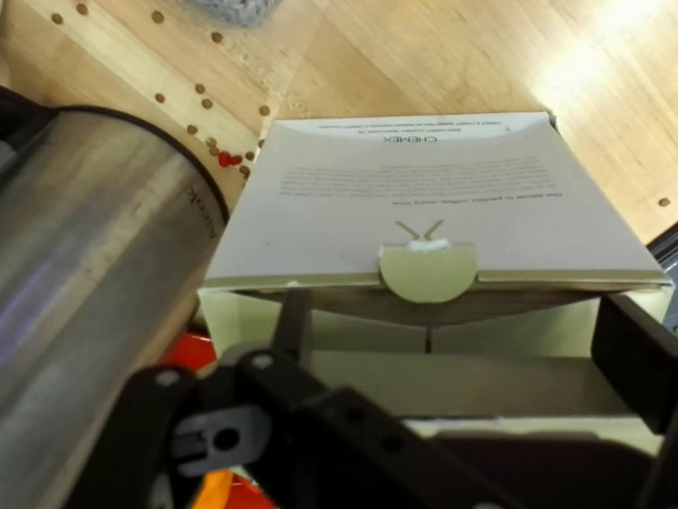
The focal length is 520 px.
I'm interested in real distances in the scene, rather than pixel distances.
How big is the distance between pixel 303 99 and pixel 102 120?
116 millimetres

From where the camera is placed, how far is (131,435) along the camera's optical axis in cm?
9.1

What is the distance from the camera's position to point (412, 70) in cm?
28.1

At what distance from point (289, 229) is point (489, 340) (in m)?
0.083

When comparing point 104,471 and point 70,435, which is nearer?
point 104,471

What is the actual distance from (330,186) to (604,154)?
179mm

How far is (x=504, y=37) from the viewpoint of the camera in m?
0.267

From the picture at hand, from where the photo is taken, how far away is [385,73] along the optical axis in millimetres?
284

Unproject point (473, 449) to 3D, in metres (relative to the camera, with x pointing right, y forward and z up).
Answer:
(0.024, 0.090, -0.034)

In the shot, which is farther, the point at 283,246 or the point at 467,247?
the point at 283,246

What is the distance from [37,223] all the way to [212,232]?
0.100 metres

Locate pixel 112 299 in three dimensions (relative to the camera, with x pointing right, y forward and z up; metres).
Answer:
(-0.107, 0.250, -0.021)

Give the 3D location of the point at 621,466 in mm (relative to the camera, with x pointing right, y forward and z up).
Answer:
(48, 86, -36)

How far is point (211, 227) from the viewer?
0.324m

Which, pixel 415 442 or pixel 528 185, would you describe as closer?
pixel 415 442

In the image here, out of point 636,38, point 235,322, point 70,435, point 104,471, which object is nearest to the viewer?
point 104,471

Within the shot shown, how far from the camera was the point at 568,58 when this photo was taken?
0.270 metres

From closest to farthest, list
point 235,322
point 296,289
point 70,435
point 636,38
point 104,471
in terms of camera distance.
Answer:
point 104,471, point 296,289, point 235,322, point 70,435, point 636,38

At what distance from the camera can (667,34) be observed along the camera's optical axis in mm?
260

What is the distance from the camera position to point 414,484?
0.073m

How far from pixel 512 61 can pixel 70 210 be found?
0.239 meters

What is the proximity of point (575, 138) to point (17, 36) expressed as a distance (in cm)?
31.7

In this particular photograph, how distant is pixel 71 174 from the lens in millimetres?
273
